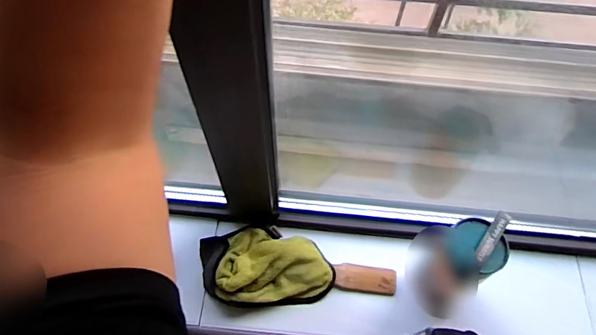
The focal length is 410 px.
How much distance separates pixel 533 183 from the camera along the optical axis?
2.551 feet

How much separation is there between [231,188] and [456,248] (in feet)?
1.03

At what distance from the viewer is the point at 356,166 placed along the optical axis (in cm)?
75.1

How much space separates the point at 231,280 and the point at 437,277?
0.31 meters

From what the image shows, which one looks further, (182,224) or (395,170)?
(395,170)

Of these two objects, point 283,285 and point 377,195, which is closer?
point 283,285

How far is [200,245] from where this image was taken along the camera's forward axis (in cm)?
66.3

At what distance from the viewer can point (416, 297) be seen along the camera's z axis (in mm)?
634

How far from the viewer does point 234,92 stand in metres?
0.40

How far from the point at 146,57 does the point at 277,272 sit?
0.47 meters

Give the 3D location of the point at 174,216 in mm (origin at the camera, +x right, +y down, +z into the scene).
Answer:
(-202, 81, 675)

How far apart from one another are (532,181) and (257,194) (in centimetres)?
53.2

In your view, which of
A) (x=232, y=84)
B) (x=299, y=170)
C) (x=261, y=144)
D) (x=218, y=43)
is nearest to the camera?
(x=218, y=43)

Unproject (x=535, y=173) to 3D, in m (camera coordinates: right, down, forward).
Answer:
(0.446, 0.012, 0.778)

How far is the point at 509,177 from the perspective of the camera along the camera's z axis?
0.80m

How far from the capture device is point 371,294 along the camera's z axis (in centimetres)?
64.8

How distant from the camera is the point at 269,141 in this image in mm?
486

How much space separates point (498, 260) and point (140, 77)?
18.15 inches

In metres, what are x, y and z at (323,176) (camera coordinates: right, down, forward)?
(0.046, 0.016, 0.746)

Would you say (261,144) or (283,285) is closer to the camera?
(261,144)

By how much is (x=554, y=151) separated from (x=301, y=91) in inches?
19.40

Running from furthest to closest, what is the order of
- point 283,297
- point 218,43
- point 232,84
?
1. point 283,297
2. point 232,84
3. point 218,43

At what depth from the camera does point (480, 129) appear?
23.06 inches
